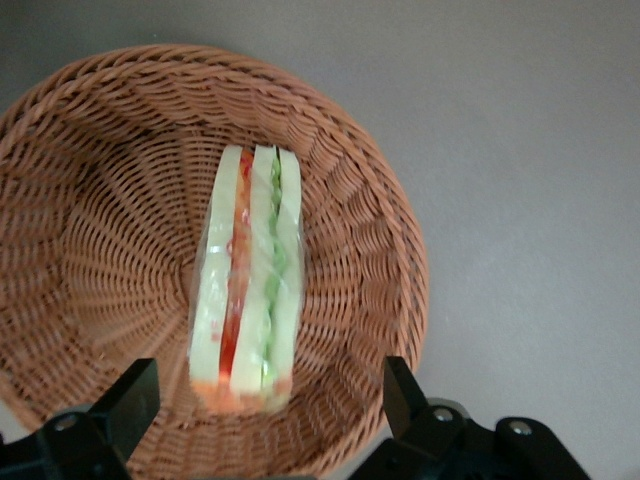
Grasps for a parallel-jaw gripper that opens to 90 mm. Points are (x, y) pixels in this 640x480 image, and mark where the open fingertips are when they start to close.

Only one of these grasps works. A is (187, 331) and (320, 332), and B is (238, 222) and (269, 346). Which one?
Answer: A

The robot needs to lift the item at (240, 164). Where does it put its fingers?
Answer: [[193, 293], [317, 296]]

